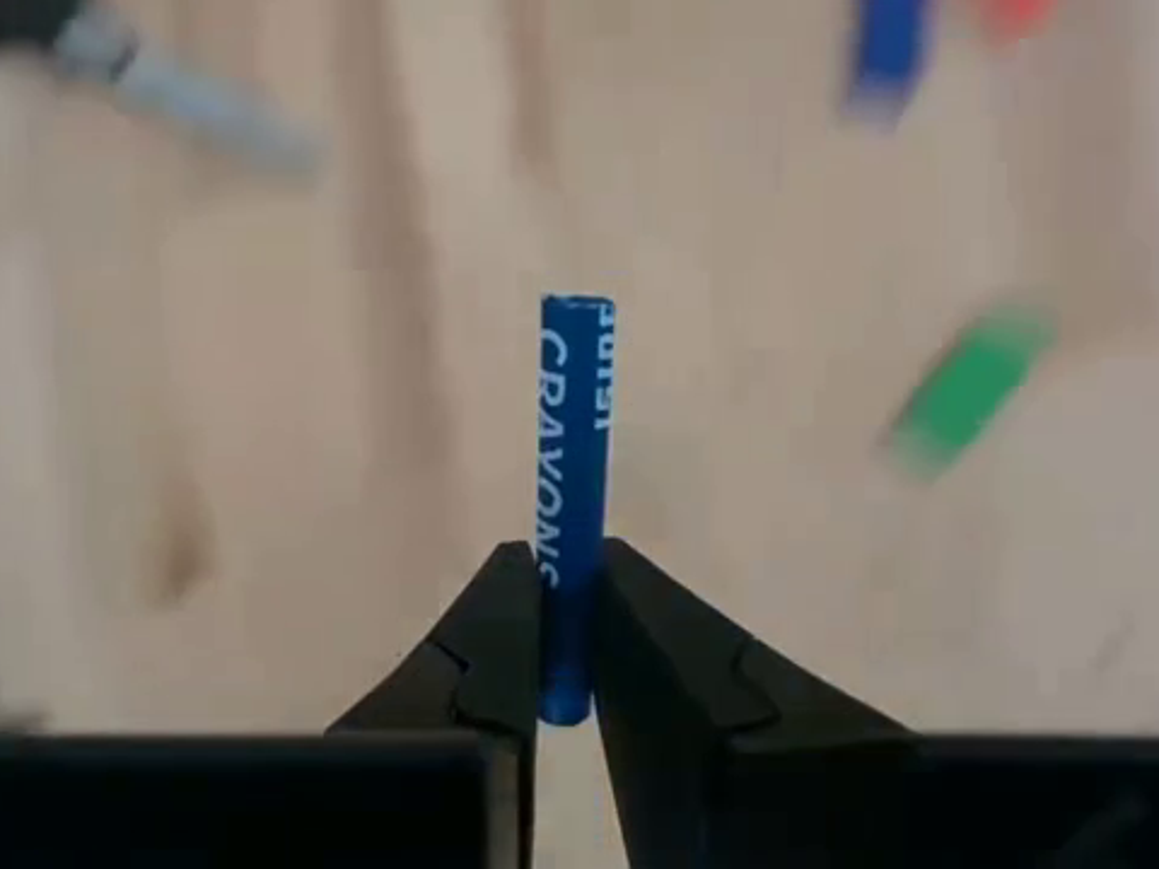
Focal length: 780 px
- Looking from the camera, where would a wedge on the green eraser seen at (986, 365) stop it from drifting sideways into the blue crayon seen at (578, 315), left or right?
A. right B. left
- B.
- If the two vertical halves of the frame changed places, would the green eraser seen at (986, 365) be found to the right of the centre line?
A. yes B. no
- B.
